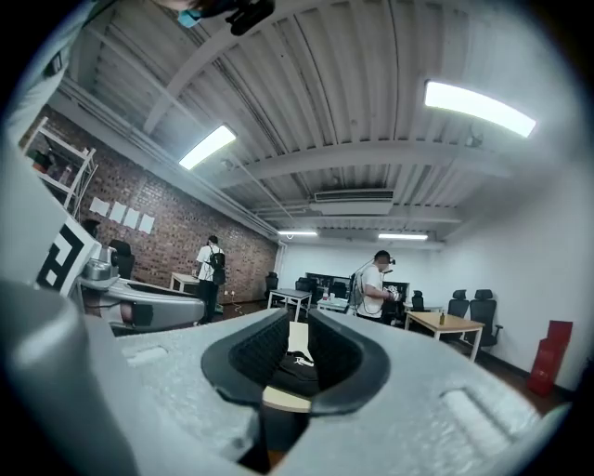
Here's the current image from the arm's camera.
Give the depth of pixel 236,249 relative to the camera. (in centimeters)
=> Close to 381.4 centimeters.
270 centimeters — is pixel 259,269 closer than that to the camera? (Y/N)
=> N
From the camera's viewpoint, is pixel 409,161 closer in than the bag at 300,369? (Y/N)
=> N
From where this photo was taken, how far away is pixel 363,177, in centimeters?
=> Depth: 225.3 centimeters.
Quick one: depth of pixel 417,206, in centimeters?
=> Its depth is about 259.7 centimeters.
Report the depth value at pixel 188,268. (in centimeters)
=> 254.3 centimeters or so.
